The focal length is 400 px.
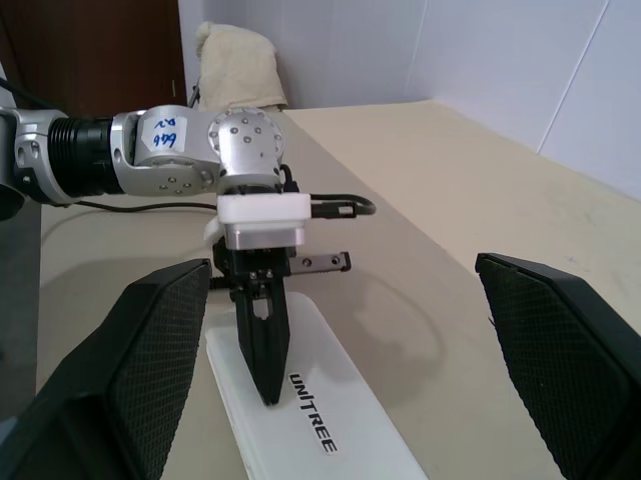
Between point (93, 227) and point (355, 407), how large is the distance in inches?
12.37

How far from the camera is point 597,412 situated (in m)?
0.061

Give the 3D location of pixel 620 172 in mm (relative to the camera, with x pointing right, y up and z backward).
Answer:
(482, 106, -618)

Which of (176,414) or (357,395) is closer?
(176,414)

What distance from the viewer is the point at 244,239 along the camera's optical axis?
0.738ft

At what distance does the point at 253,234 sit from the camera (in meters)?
0.225

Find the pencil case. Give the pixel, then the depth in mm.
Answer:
[330,441], 243 mm

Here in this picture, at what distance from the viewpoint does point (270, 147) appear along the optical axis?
0.275 m

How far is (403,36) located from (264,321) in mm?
889

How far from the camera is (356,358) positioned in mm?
298

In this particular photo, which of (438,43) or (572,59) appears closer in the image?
(572,59)

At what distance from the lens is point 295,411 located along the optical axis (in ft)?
0.845

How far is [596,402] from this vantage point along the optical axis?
6.2 centimetres

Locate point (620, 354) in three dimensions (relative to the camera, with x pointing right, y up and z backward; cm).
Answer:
(4.6, -1.7, -5.9)

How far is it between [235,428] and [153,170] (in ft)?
0.592

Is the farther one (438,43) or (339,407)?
(438,43)

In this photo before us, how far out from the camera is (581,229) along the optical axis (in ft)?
1.665

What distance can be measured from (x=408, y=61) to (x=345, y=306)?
785 mm
